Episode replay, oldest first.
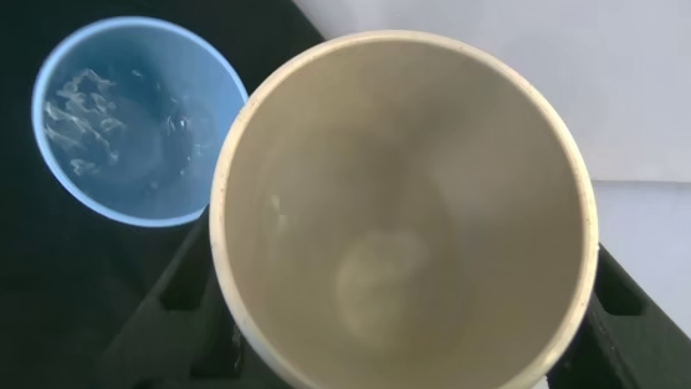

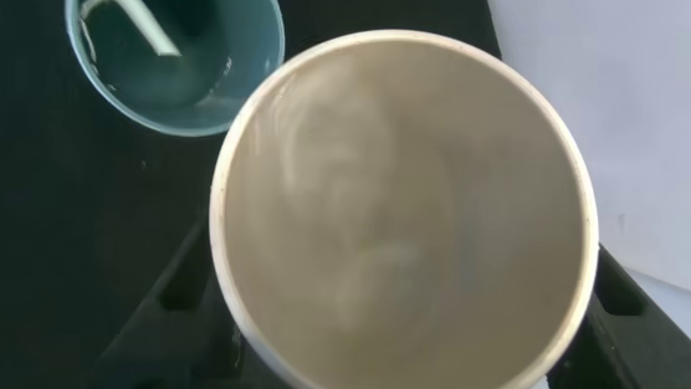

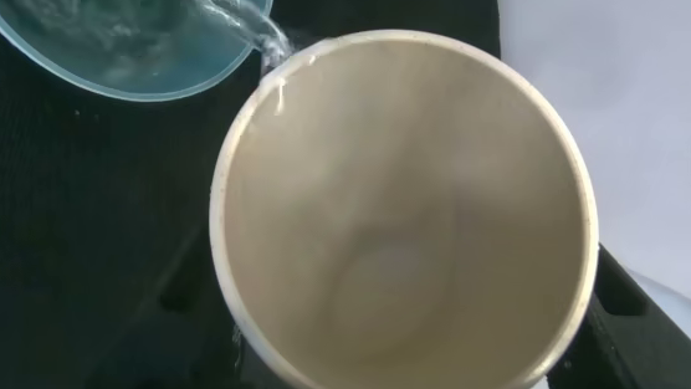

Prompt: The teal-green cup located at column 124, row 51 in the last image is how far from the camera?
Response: 17.7 centimetres.

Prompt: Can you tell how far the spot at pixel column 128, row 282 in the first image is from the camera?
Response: 24.3 centimetres.

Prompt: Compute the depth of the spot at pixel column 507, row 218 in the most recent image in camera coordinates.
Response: 10.0 centimetres.

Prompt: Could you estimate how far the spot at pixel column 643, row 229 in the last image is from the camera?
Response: 42.7 centimetres.

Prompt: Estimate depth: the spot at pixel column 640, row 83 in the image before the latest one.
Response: 34.9 centimetres.

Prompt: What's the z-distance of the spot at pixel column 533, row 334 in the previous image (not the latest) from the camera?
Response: 7.5 centimetres.

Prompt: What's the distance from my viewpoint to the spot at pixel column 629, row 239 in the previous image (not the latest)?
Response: 44.8 centimetres.

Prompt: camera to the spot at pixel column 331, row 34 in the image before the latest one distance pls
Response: 28.0 centimetres.

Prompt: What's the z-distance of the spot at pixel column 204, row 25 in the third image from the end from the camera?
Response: 27.0 centimetres.

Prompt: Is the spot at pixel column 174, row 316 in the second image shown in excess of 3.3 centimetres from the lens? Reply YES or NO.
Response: YES.

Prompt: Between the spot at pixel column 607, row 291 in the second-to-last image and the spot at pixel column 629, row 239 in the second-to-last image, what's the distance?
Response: 45.7 centimetres.

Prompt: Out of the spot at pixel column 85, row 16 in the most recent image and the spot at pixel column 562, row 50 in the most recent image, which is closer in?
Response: The spot at pixel column 85, row 16 in the most recent image.

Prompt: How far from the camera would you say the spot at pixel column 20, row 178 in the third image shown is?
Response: 18.7 centimetres.

